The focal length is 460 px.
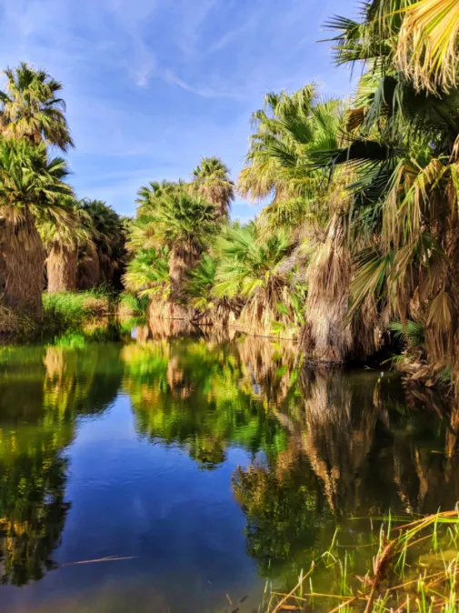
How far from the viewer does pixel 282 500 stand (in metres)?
3.97

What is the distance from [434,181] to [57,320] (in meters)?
19.5

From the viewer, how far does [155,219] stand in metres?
28.8

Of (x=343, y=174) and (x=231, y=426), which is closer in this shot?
(x=231, y=426)

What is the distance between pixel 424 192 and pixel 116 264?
35.7m

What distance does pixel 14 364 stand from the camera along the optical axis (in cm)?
1102

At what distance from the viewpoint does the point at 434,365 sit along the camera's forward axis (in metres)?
7.73

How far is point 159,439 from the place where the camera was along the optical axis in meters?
5.76

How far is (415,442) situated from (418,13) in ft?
14.8

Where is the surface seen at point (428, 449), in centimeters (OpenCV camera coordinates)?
(228, 164, 532)

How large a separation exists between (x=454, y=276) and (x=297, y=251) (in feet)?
33.4

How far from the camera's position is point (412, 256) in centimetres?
489

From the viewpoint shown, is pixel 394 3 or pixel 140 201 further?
pixel 140 201

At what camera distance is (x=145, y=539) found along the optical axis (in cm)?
338

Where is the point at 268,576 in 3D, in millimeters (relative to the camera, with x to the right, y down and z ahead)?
(246, 1696, 2920)

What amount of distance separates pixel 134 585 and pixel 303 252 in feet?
41.3

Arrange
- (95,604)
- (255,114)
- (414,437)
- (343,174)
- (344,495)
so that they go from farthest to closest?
(255,114) → (343,174) → (414,437) → (344,495) → (95,604)

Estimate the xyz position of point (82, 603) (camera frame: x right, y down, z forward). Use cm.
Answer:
(-84, 170, 265)

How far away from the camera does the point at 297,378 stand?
393 inches

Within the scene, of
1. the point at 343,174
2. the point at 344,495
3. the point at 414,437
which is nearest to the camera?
the point at 344,495

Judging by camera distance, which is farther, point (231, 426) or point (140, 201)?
point (140, 201)

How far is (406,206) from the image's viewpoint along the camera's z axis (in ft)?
16.1

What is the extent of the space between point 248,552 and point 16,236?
18589 mm
